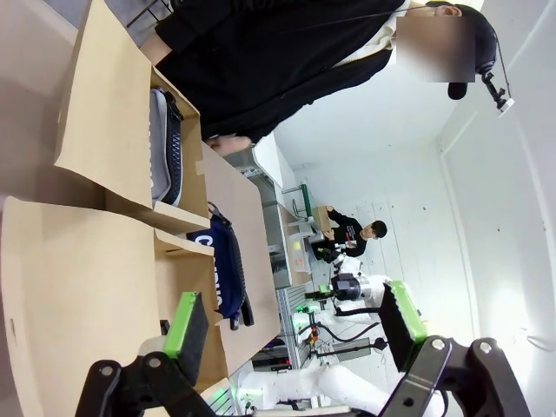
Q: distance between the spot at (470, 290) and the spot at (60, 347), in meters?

3.652 m

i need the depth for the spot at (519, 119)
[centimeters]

192.7 cm

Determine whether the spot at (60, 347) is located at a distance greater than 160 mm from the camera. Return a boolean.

true

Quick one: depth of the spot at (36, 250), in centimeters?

21.1 cm

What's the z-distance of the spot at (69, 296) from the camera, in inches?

9.1 in

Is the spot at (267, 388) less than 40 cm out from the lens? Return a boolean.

false

